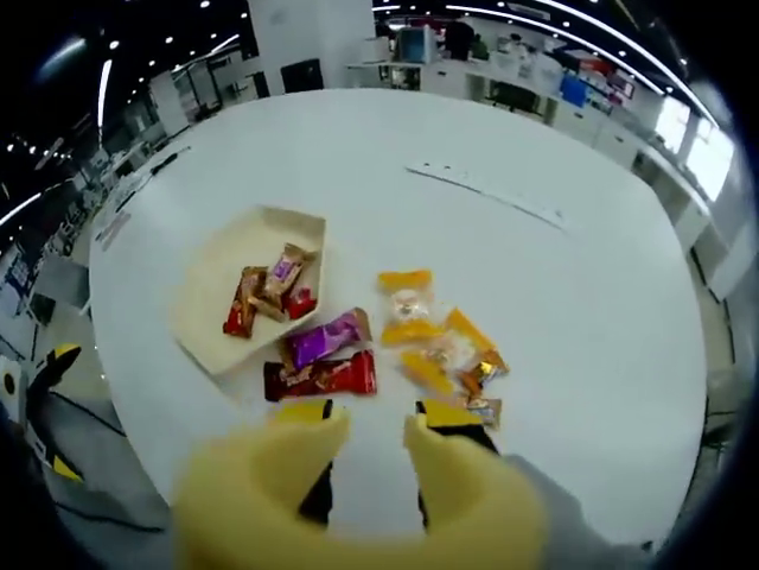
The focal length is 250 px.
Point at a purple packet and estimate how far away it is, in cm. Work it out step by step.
Pixel: (301, 349)
Edge pixels: (319, 325), (330, 353)
Size in pixels = sqrt((330 - 319)**2 + (353 - 325)**2) = 30 px
Real size ~ 2.5 cm
Depth = focal length * real size / size in pixels = 250 * 2.5 / 30 = 20.8 cm
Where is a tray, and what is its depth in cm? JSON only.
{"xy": [254, 240], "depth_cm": 29.5}
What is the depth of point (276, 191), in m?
0.37
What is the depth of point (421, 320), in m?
0.21
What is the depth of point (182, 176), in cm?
51.4
